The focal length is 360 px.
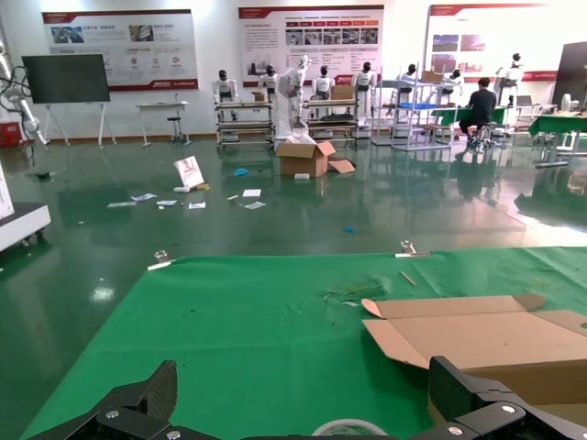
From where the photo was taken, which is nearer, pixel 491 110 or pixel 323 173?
pixel 323 173

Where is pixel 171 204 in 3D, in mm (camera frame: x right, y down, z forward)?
(-1146, -128, 3438)

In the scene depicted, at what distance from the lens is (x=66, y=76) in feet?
18.139

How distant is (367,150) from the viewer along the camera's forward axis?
549.8cm

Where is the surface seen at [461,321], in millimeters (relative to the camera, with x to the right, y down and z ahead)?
(262, 158, 548)

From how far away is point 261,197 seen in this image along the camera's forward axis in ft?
11.768

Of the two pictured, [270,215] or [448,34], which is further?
[448,34]

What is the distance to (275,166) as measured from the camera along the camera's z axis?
466.7 centimetres

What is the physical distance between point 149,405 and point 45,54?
682.2 centimetres

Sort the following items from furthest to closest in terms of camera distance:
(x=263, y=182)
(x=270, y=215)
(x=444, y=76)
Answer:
(x=444, y=76) → (x=263, y=182) → (x=270, y=215)

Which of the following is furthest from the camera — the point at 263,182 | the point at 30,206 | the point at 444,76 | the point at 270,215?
the point at 444,76

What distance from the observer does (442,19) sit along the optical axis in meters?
5.678

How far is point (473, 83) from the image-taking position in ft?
18.368

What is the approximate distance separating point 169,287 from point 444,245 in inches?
89.48

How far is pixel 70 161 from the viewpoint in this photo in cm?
506.6

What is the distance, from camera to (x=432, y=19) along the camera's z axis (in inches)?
223.11

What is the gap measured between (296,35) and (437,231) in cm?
423.1

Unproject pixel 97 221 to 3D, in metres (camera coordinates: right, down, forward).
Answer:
(-1.613, 0.026, 2.985)

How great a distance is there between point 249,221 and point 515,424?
2.950m

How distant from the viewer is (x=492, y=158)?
16.283 ft

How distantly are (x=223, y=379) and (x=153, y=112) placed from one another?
6185 mm

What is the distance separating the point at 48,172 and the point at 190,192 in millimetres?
2101

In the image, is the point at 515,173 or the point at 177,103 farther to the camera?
the point at 177,103
